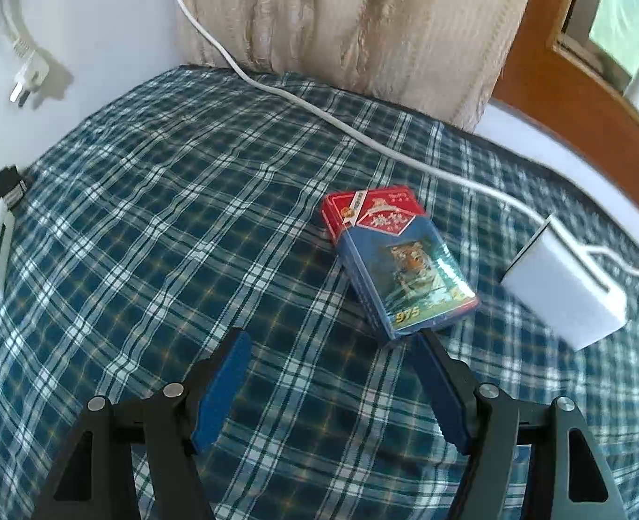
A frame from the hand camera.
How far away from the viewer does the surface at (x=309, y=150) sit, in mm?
around 219 mm
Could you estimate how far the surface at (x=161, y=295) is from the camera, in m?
around 0.131 m
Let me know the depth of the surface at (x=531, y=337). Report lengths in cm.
around 14.2 cm
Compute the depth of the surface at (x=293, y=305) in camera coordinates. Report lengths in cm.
around 13.9 cm
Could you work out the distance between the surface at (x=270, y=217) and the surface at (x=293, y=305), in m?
around 0.061 m
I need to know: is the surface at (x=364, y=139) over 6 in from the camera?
yes
